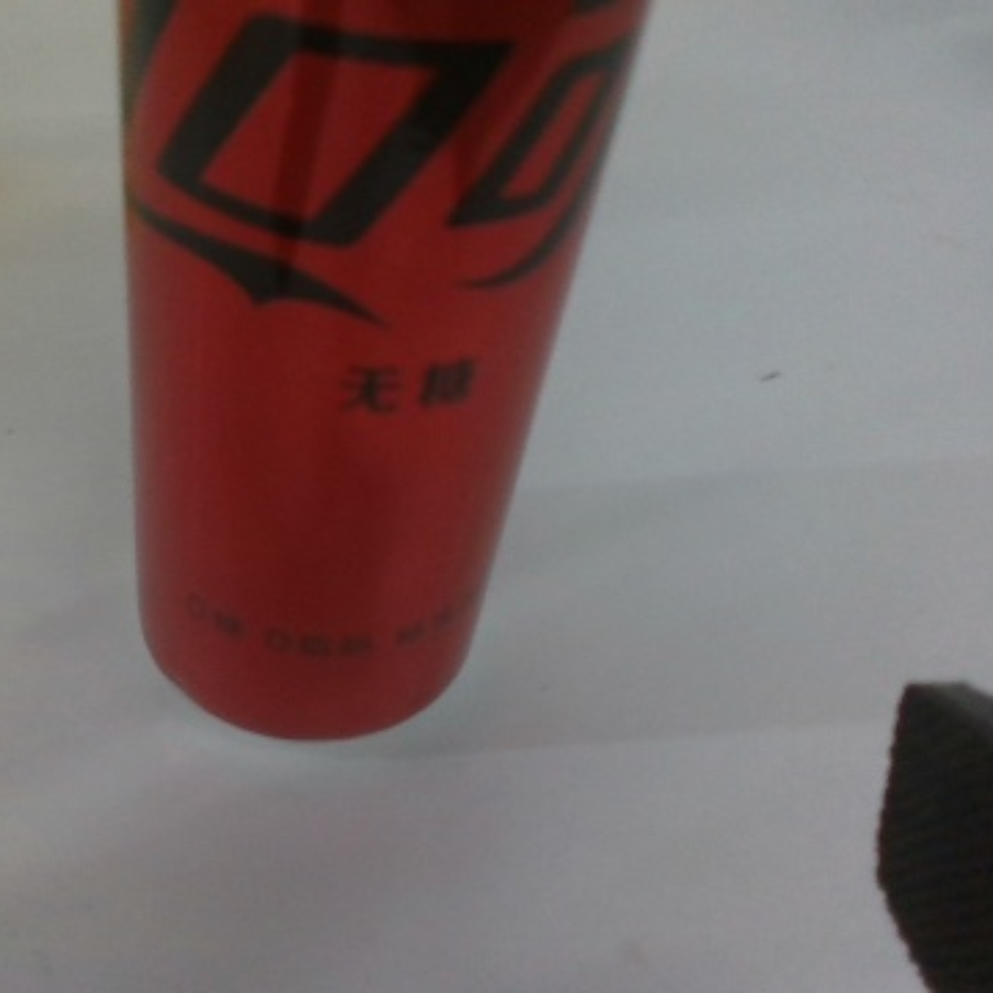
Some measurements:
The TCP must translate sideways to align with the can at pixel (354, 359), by 0.3 cm to the left.
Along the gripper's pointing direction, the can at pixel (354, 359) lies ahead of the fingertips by 3.5 cm.
